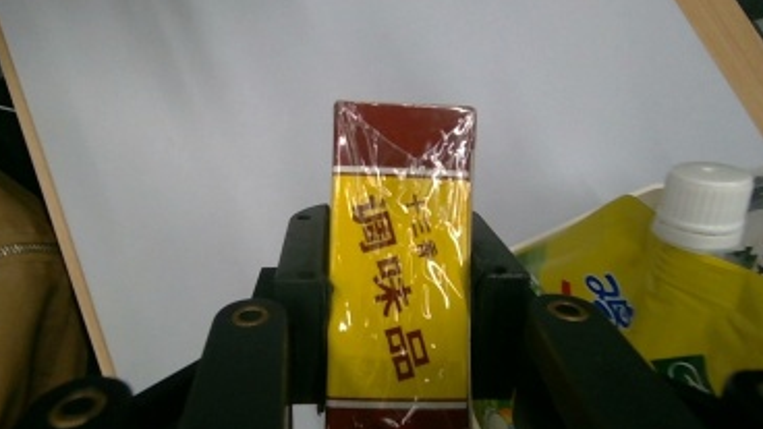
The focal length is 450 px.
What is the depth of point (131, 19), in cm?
34.2
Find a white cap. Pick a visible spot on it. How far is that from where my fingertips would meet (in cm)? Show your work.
Where the fingertips would meet: pixel (377, 235), depth: about 11.2 cm
White cap: pixel (705, 193), depth: about 12.4 cm
Forward = object depth - fingertip depth = 12.4 - 11.2 = 1.2 cm
Right of the fingertips: about 9.3 cm
Down from the fingertips: about -1.1 cm
Straight-line distance = sqrt(forward^2 + right^2 + down^2) = sqrt(1.2^2 + 9.3^2 + (-1.1)^2) = 9.4 cm
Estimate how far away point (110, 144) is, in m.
0.321
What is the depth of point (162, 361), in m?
0.294
